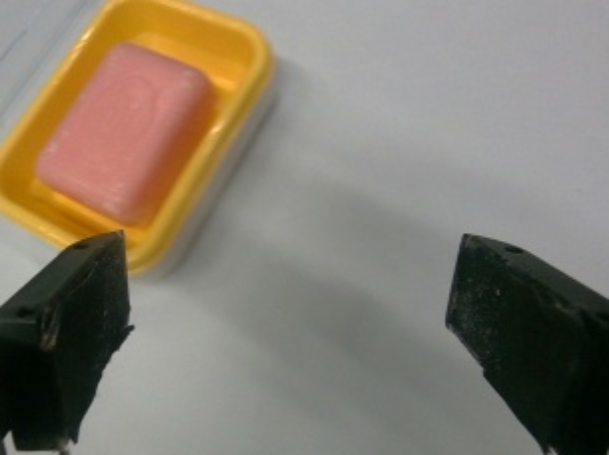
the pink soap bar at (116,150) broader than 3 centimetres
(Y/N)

Y

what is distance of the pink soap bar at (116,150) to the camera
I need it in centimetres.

roughly 18 centimetres

